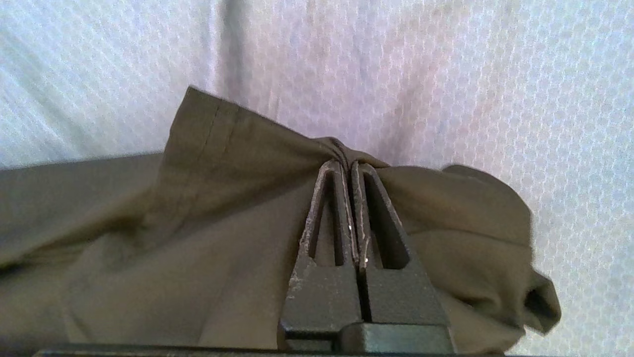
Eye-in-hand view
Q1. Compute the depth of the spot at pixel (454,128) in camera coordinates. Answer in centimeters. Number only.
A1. 19.5

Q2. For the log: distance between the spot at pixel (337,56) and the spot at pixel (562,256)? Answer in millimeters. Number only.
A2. 186

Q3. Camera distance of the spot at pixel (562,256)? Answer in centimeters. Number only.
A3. 19.6

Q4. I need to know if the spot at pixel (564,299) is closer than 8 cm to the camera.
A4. nope

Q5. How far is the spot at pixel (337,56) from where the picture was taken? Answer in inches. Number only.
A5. 7.9

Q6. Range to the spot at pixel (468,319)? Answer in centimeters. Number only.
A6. 17.1

